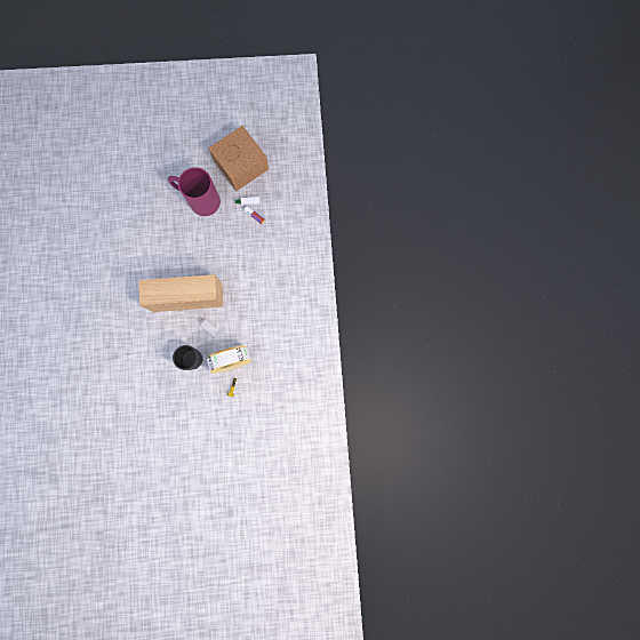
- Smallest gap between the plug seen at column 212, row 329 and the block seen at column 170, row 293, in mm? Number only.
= 18
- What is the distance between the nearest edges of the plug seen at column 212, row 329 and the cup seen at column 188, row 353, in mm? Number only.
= 42
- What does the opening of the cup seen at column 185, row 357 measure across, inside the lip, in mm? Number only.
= 44
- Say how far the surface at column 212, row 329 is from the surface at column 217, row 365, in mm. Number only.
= 111
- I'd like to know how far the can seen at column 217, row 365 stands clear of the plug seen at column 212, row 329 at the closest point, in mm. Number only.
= 43
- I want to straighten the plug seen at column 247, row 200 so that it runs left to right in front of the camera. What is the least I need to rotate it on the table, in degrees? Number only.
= 5
